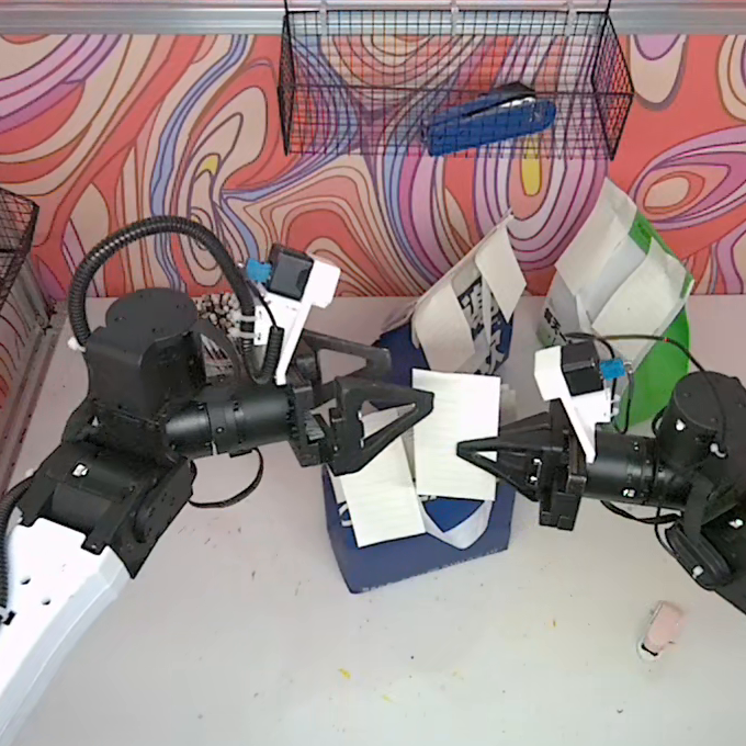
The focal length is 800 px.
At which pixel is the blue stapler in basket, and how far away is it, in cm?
(513, 108), 90.2 cm
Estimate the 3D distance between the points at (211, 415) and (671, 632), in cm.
59.7
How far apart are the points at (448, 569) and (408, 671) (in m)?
0.127
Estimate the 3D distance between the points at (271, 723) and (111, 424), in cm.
47.0
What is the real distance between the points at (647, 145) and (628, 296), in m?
0.236
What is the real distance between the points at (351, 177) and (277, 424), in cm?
62.9
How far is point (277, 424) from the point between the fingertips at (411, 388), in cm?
11.0
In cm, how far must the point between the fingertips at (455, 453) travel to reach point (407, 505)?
14.2
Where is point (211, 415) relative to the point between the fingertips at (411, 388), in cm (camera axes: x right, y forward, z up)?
-14.0, -6.1, -1.7
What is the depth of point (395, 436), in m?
0.560
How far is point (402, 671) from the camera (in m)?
0.877
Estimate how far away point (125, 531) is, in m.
0.485
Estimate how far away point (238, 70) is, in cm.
98.8
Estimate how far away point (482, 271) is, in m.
0.958
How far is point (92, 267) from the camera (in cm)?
45.5
